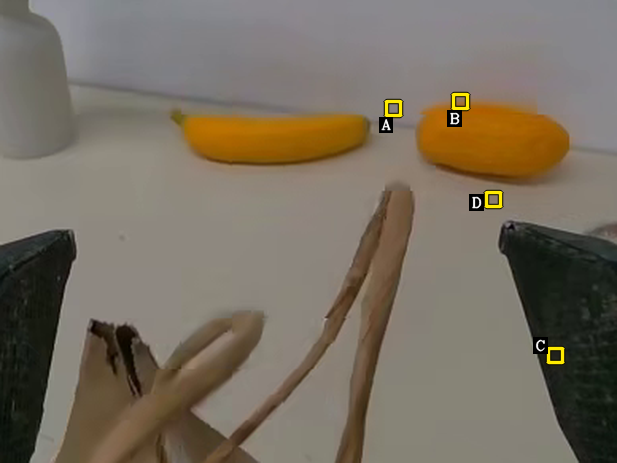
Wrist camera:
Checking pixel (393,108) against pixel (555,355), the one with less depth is pixel (555,355).
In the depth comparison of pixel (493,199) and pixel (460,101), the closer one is pixel (493,199).
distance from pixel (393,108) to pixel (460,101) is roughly 6.5 centimetres
